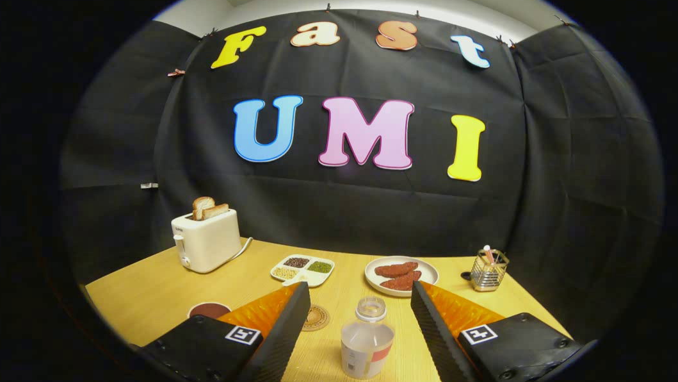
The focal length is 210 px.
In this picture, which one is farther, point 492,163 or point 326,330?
point 492,163

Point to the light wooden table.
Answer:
(142, 296)

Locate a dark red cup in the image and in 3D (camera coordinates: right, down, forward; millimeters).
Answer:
[209,309], at (-197, 189, 210)

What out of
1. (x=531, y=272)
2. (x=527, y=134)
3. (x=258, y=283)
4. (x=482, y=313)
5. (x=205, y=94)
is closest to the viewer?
(x=482, y=313)

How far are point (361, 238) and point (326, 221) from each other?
15.0 cm

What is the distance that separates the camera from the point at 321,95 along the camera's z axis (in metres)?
0.76

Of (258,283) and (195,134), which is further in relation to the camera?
(195,134)

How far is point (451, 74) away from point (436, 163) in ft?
1.62

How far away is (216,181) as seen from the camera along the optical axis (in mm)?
839

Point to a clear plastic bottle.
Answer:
(367, 340)

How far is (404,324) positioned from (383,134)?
68.4 cm

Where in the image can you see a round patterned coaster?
(316, 318)

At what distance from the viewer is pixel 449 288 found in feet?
1.39

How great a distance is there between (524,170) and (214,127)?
4.742ft

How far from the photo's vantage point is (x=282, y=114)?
779 mm

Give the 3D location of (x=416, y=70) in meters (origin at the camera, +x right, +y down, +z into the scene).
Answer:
(0.305, -0.593, 0.705)

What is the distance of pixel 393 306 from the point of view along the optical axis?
369 millimetres

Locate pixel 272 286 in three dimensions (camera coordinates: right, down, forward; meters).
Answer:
(-0.169, 0.262, 0.444)

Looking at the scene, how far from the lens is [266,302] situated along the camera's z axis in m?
0.11

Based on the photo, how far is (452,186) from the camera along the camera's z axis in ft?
2.36

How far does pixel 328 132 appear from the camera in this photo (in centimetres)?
76.1
